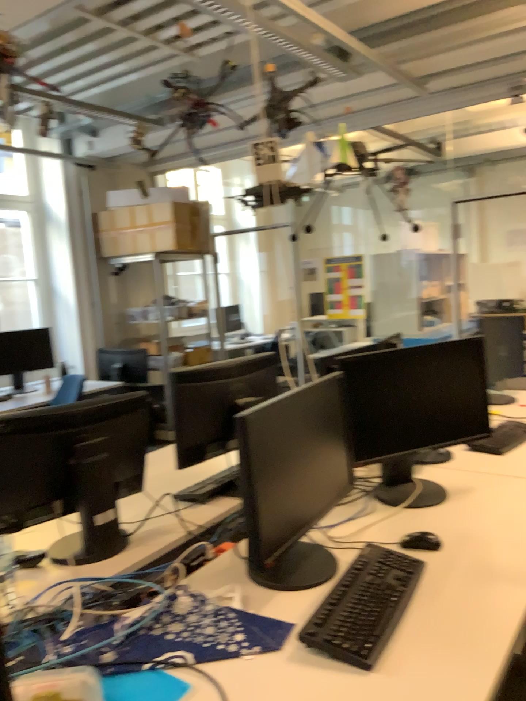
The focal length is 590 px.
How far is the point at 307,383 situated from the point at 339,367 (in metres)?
0.29

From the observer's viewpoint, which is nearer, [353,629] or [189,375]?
[353,629]

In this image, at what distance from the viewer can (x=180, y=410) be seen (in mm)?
2082

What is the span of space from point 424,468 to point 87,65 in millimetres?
3616

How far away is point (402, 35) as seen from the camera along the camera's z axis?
3.74 m

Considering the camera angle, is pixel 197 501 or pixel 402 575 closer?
pixel 402 575

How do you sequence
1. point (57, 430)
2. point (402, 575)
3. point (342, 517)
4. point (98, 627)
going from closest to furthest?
point (98, 627) → point (402, 575) → point (57, 430) → point (342, 517)

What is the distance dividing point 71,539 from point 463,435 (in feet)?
4.51

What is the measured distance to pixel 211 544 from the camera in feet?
5.82

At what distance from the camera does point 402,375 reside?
1958 millimetres

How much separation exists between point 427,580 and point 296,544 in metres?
0.37

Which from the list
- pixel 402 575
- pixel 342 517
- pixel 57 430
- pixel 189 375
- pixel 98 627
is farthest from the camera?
pixel 189 375

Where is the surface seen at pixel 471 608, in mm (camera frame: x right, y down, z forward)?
(468, 586, 1332)

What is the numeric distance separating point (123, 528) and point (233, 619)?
2.31ft

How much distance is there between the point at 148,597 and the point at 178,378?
0.81 metres

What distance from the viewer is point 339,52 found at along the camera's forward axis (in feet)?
12.4

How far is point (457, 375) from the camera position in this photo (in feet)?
6.68

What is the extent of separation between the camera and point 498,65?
3830 millimetres

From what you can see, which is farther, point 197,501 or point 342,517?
point 197,501

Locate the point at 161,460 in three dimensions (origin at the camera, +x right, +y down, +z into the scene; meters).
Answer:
(-0.37, 0.41, 2.16)

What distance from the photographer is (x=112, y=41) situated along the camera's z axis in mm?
3801

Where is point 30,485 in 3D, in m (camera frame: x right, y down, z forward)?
(-0.67, 0.39, 1.70)

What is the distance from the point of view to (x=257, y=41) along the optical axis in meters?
3.32
